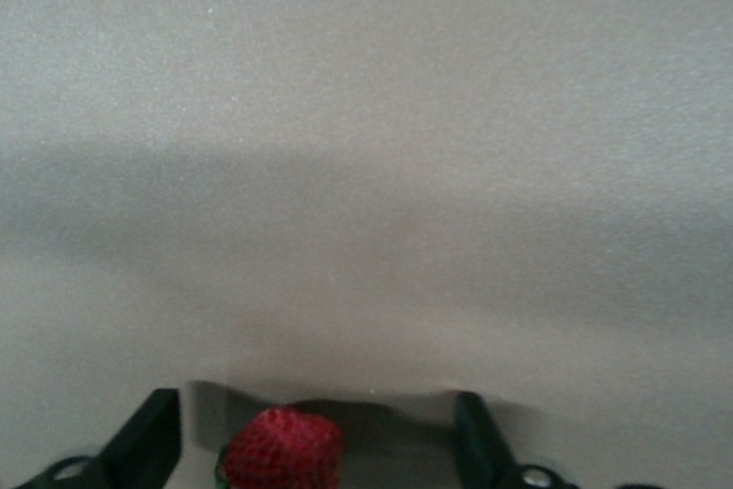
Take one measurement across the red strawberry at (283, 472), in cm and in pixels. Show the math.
Real size ≈ 3.1 cm
Opposite edges: (217, 466), (338, 477)
Size in pixels = √((338 - 217)² + (477 - 466)²) = 121 px
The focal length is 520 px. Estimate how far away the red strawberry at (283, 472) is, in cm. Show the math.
Distance from the camera = focal length × real size / size in pixels = 520 × 3.1 / 121 = 13.3 cm
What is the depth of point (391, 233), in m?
0.136
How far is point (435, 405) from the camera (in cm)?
13.9
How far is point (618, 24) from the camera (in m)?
0.123
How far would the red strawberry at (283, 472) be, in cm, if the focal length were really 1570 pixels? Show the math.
Distance from the camera = focal length × real size / size in pixels = 1570 × 3.1 / 121 = 40.2 cm
